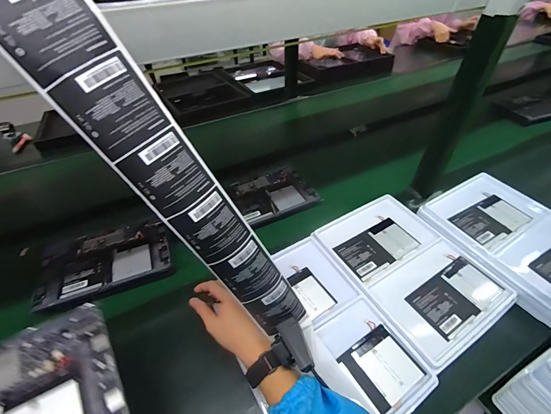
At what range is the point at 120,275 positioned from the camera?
56.6 centimetres

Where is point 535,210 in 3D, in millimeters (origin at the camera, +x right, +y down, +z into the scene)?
(594, 9, 646)

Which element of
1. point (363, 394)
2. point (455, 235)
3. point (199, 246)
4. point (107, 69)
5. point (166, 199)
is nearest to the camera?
point (107, 69)

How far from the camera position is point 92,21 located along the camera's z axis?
258 mm

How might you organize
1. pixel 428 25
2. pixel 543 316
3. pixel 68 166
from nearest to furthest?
1. pixel 543 316
2. pixel 68 166
3. pixel 428 25

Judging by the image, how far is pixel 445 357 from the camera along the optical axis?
0.45 meters

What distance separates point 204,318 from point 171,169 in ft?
0.84

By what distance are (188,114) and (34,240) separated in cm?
58.7

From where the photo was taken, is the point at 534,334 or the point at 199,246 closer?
the point at 199,246

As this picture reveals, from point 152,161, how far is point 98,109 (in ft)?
0.22

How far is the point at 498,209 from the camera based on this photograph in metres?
0.64

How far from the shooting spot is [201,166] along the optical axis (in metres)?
0.33

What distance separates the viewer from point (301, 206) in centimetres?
69.6

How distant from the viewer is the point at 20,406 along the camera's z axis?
304 mm

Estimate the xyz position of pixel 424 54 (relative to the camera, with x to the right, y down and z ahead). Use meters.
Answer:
(0.869, -0.886, 1.644)

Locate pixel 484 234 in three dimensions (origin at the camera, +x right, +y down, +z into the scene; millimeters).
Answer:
(438, 58, 591)

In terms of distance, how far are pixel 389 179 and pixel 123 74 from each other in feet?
2.17

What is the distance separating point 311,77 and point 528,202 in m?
0.85

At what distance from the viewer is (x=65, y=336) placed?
1.185ft

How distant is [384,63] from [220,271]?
1.33 metres

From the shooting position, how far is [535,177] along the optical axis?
0.80 m

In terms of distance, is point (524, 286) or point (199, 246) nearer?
point (199, 246)

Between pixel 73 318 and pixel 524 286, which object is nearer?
pixel 73 318
